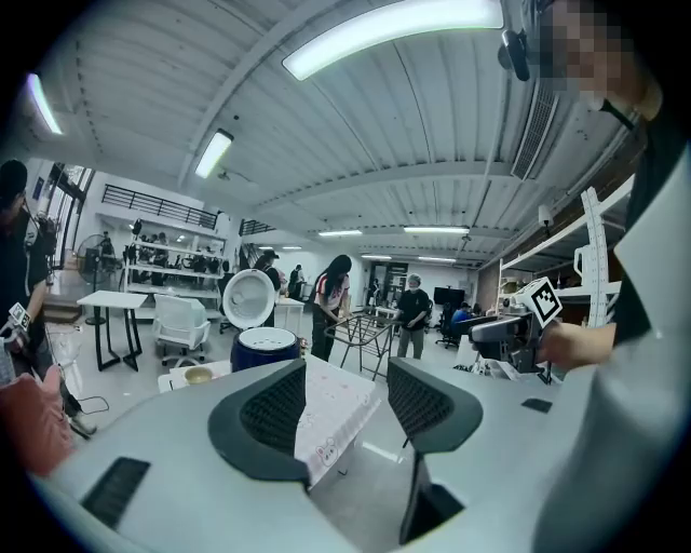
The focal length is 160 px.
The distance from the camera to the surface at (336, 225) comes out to 14.5 feet.
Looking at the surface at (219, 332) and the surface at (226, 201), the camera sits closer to the surface at (219, 332).
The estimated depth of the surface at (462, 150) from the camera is 4.3 feet.
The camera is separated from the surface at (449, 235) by 12.2 feet.
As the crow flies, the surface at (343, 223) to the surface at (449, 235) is 9.2 feet.
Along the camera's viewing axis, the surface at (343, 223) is 14.1 feet out.
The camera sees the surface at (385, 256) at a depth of 16.1 feet.
